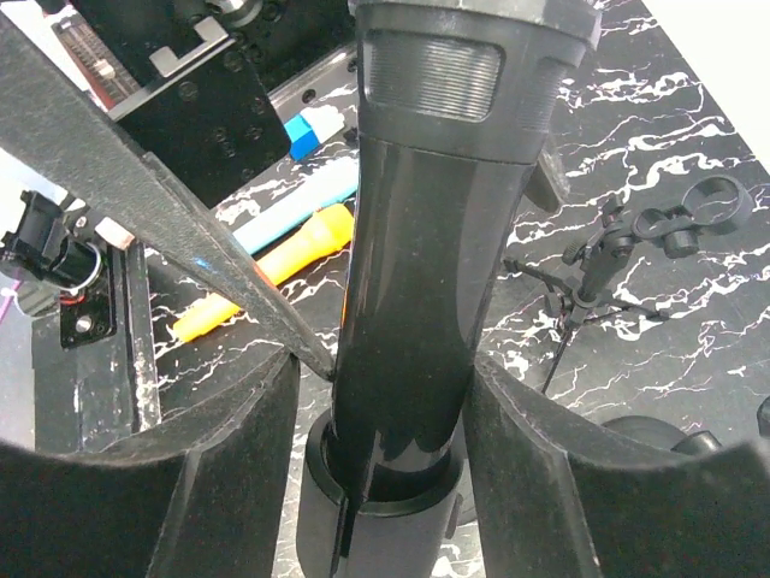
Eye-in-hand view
[request] What's the distance from my viewpoint to the glossy black microphone?
Options: 2.8 centimeters | 8.3 centimeters | 1.7 centimeters | 4.8 centimeters
[reply] 8.3 centimeters
[request] how much do we shift the wrist sideways to center the fingers on the glossy black microphone
Measure in cm.
[reply] Right by 1.5 centimeters
